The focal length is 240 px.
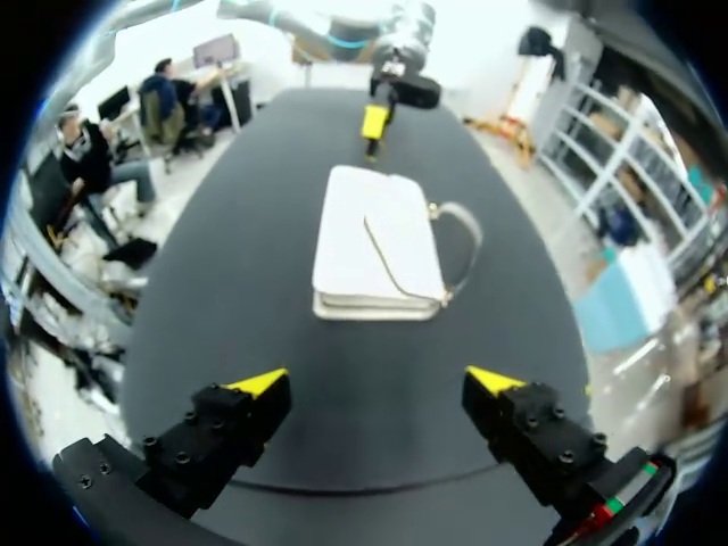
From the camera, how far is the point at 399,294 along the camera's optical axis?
0.230 metres

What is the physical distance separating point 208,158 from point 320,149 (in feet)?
6.740

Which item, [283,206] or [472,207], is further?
[472,207]

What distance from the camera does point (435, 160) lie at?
0.483 meters

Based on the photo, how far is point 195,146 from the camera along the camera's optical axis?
1.613m

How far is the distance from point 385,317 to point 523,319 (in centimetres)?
20.7

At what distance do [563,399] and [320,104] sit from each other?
96.3 centimetres

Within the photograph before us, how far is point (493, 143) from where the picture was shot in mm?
2507

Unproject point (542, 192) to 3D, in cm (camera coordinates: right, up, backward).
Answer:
(185.1, 100.8, -209.3)

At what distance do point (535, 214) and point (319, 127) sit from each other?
2.090m

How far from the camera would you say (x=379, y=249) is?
25.0cm

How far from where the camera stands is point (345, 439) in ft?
0.659

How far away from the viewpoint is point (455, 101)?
7.136 ft

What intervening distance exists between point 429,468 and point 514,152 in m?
3.553

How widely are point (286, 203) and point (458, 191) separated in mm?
319

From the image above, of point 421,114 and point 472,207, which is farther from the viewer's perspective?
point 421,114

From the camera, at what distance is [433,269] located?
0.836 ft

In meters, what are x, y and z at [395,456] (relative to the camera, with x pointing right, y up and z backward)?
(0.020, -0.174, -0.198)

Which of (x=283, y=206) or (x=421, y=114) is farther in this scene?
(x=421, y=114)

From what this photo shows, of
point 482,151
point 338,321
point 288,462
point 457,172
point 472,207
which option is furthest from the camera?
point 482,151

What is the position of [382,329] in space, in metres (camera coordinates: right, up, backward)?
(0.008, -0.051, -0.267)

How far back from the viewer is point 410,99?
0.305m

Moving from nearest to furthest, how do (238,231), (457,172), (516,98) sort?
(238,231)
(457,172)
(516,98)
